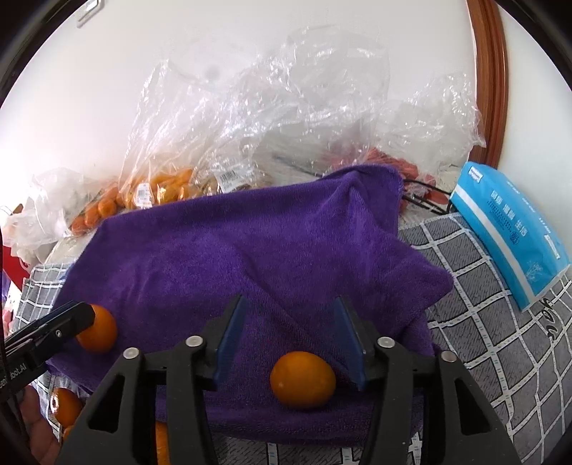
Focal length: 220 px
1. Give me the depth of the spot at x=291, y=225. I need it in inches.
about 8.6 inches
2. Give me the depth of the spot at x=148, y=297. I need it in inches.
about 6.7 inches
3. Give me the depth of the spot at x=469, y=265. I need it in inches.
about 5.9 inches
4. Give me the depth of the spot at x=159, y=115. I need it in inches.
about 9.6 inches
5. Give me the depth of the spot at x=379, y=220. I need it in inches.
about 7.7 inches
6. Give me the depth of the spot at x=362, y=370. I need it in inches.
about 2.4 inches
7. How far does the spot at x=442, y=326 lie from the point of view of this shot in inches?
about 4.8 inches
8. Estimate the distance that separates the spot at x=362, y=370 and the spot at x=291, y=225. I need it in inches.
about 6.7 inches
